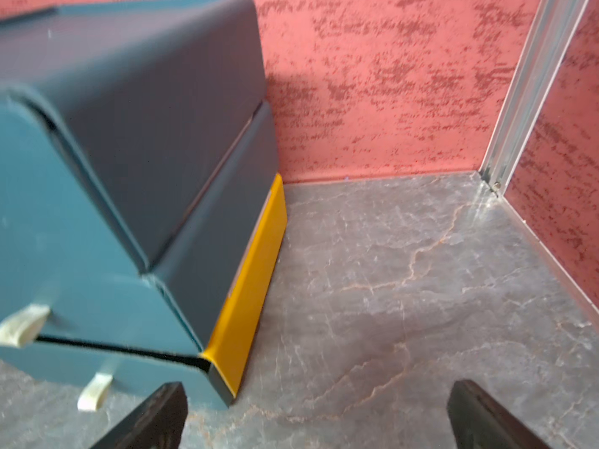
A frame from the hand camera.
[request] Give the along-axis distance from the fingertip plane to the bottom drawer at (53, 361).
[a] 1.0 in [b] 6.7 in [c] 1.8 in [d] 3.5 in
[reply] [d] 3.5 in
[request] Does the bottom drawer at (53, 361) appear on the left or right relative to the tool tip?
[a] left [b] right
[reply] [a] left
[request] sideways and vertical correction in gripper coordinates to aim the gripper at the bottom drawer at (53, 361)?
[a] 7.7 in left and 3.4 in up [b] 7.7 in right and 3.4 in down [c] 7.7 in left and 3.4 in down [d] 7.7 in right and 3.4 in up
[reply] [c] 7.7 in left and 3.4 in down
